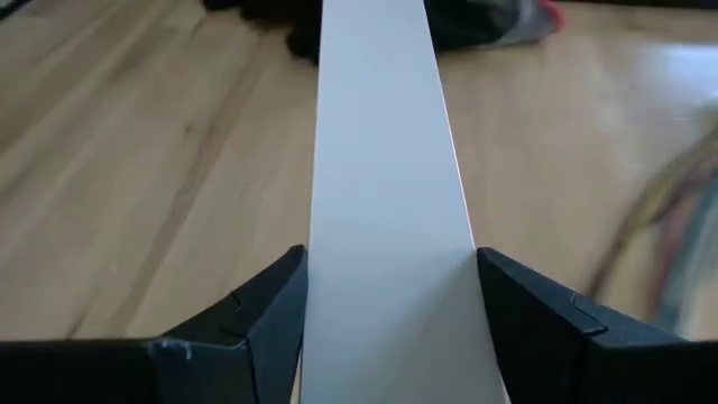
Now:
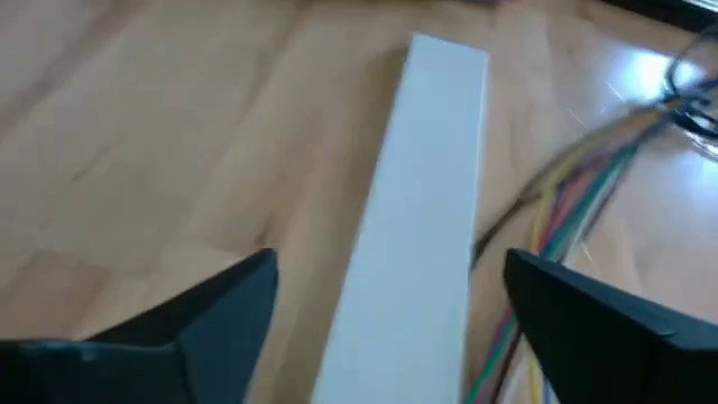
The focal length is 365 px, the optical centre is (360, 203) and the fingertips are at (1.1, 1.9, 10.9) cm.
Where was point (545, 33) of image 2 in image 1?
[596, 56]
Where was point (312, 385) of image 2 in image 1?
out of view
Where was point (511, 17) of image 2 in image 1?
[558, 48]
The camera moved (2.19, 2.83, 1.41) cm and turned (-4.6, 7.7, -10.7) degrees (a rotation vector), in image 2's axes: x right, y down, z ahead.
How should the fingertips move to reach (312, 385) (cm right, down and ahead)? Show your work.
In image 1: out of view, so can't triangulate
Depth by eye ≈ 13.1 cm
Right of the camera = (x - centre x) * depth / focal length = (312 - 360) * 13.1 / 365 = -1.7 cm
Down from the camera = (y - centre y) * depth / focal length = (385 - 203) * 13.1 / 365 = 6.5 cm
Offset = (right, down, depth) - fingertips = (-1.7, 6.5, 13.1) - (1.1, 1.9, 10.9) = (-2.8, 4.6, 2.2) cm
Between the fingers? no
